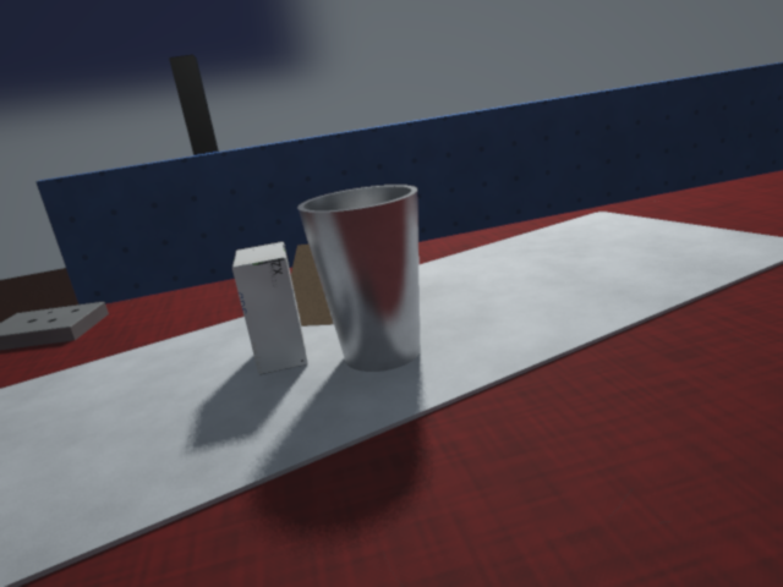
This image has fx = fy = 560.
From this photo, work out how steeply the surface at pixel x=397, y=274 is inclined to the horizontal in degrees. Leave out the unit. 84
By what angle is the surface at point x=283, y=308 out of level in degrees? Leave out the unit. 90
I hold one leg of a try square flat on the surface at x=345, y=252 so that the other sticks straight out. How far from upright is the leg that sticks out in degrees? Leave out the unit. 84
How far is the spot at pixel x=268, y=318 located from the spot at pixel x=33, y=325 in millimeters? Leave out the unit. 254
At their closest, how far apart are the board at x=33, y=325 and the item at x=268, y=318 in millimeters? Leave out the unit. 178
